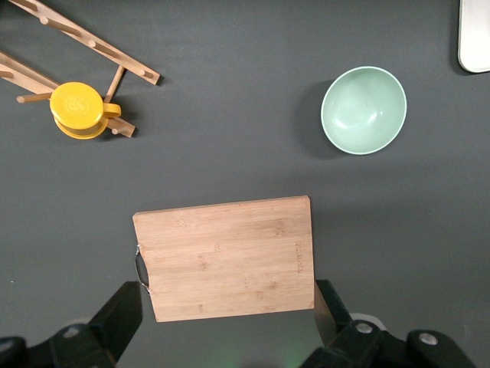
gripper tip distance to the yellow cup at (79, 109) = 376 mm
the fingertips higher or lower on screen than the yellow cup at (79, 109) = lower
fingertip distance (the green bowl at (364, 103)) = 445 mm
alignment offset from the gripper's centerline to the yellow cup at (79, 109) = left: 225 mm and up: 149 mm
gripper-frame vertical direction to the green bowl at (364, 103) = up
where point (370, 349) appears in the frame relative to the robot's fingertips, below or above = below
